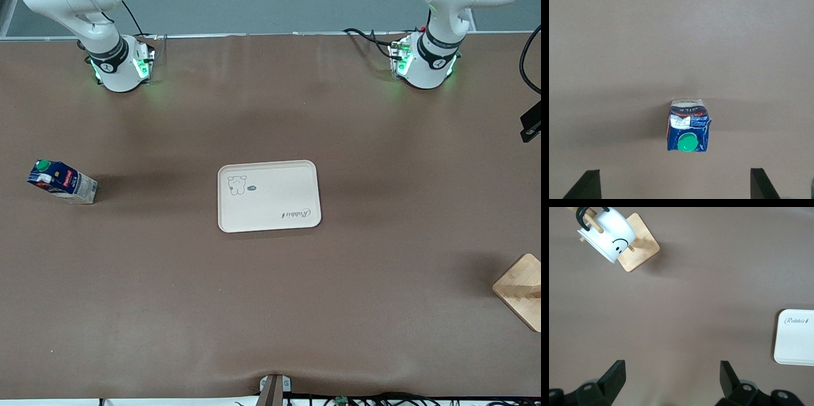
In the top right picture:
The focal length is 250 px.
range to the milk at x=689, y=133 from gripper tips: 10 in
